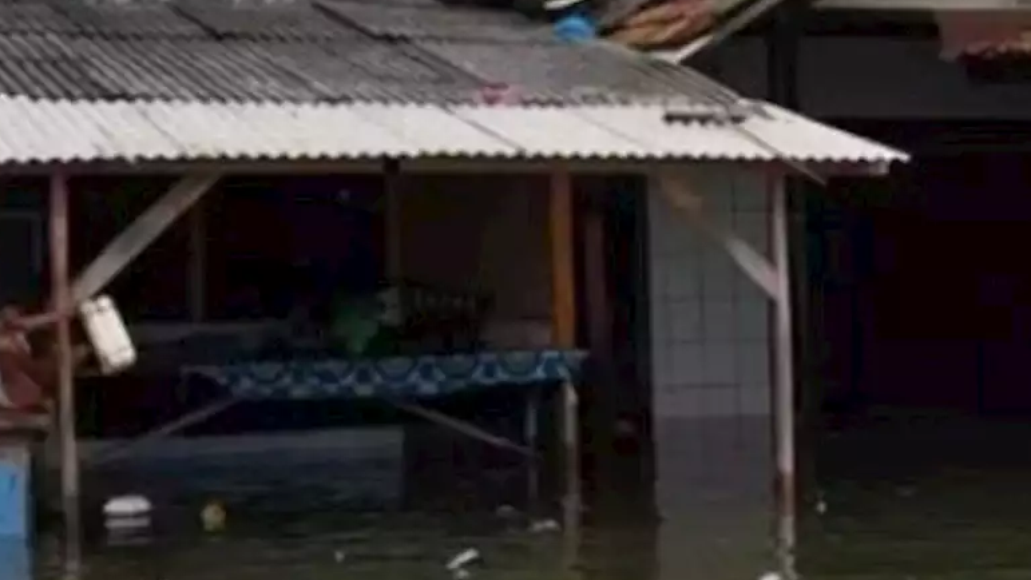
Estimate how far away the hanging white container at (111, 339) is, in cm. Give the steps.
Opposite edges: (93, 296), (123, 371)
Actual size ≈ 36.6 cm
Size in pixels = √((123 − 93)² + (371 − 296)²) = 81 px
Focal length ≈ 2870 px
Distance from the camera = focal length × actual size / size in pixels = 2870 × 36.6 / 81 = 1296.8 cm
